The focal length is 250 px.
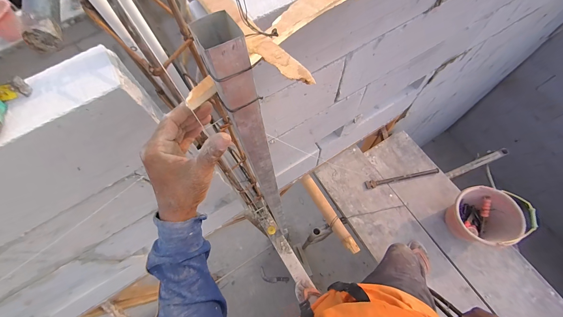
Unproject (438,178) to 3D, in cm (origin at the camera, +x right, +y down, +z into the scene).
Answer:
(91.8, 11.4, 147.5)

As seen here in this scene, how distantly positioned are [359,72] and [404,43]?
0.150 m

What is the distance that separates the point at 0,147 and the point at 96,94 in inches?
5.49

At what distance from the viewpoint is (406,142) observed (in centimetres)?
156.6

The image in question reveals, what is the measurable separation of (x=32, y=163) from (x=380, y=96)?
1.068 metres

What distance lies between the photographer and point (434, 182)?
57.91 inches

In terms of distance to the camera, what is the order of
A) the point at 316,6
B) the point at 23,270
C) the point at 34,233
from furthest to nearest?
1. the point at 23,270
2. the point at 34,233
3. the point at 316,6

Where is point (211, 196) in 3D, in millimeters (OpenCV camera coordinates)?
(-266, 144, 964)

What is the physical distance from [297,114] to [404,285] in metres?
0.531

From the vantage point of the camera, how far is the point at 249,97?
10.47 inches

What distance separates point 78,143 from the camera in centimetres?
40.4

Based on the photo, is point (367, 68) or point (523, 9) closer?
point (367, 68)

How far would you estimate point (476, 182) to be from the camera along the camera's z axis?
1.775m

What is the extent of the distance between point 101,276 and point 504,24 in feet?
6.680

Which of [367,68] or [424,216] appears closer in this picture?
[367,68]

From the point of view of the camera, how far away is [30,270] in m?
0.623

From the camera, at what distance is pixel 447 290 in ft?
4.047

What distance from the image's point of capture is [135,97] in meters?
0.395

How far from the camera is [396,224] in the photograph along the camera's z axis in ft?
4.508

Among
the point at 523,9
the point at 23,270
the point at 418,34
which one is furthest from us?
the point at 523,9

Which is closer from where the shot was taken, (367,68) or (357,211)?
(367,68)

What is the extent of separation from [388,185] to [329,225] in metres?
0.413

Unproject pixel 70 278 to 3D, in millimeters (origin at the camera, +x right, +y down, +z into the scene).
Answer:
(-766, 436, 920)
